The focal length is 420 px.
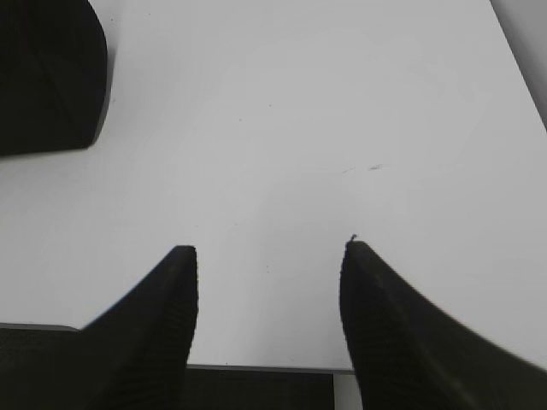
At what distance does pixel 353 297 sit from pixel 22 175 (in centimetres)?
38.4

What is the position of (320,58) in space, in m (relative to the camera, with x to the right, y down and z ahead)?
(0.051, -0.146, 0.468)

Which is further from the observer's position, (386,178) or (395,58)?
(395,58)

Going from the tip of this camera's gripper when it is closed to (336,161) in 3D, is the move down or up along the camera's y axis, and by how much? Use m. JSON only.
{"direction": "up", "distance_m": 0.052}

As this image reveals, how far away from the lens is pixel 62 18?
0.36 metres

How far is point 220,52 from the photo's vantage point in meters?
0.47

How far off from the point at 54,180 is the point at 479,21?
0.49m

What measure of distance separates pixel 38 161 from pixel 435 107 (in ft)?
1.29

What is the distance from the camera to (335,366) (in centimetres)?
29.9

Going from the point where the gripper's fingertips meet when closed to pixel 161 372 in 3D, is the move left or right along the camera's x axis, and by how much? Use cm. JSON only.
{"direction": "left", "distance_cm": 2.1}

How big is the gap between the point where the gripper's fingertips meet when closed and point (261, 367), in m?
0.21

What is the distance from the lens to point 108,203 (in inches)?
14.74

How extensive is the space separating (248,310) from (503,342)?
0.19 meters

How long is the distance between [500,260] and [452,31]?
28.3cm

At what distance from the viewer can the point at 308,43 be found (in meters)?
0.48

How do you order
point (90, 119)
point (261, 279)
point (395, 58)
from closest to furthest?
point (261, 279) < point (90, 119) < point (395, 58)

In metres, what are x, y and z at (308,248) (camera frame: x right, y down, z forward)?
(0.027, 0.049, 0.347)

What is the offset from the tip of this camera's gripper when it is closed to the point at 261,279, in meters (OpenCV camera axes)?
(-0.010, 0.046, 0.212)

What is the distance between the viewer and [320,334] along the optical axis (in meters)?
0.31

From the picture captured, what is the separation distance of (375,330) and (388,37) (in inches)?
18.00

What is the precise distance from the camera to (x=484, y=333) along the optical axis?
0.31 meters

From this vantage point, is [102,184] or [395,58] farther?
[395,58]

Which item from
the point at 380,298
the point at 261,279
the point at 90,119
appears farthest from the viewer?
the point at 90,119

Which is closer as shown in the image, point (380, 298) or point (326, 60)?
point (380, 298)

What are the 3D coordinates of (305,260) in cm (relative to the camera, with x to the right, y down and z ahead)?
(2.5, 5.8, 34.1)

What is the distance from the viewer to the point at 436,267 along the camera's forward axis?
1.104 feet

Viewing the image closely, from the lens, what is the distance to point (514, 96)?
17.08 inches
